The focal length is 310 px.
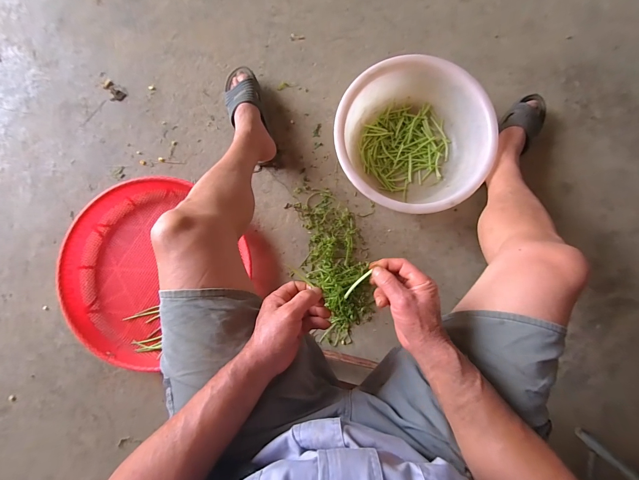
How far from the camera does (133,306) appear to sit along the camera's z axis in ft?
2.651

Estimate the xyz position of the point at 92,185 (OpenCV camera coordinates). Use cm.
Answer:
(-61.0, -14.5, 82.0)

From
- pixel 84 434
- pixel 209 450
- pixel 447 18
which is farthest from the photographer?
pixel 447 18

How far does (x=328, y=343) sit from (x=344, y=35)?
0.840 meters

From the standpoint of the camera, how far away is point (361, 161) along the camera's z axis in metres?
0.822

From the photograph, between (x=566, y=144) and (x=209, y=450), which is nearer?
(x=209, y=450)

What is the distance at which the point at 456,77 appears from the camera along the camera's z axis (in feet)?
2.381

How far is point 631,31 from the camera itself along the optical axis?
2.883ft

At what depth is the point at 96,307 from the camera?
794mm

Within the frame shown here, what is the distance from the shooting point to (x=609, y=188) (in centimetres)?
83.5

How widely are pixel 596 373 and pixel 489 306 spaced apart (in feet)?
2.110

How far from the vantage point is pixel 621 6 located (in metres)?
0.885

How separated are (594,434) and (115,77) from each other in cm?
154.8

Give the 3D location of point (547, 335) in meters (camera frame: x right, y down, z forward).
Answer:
(0.296, 0.124, 0.396)

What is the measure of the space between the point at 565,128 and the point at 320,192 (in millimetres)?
703

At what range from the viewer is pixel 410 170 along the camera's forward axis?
0.812 metres

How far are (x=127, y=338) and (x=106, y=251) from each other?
23.3 centimetres

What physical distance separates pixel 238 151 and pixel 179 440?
512mm

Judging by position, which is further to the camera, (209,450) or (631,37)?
(631,37)

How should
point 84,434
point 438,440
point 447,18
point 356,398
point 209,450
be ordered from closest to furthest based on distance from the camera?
point 209,450 → point 438,440 → point 356,398 → point 84,434 → point 447,18

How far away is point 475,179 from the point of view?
0.714 m

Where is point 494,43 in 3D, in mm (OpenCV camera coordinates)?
(496, -556, 867)

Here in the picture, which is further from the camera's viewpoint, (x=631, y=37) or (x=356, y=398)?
(x=631, y=37)
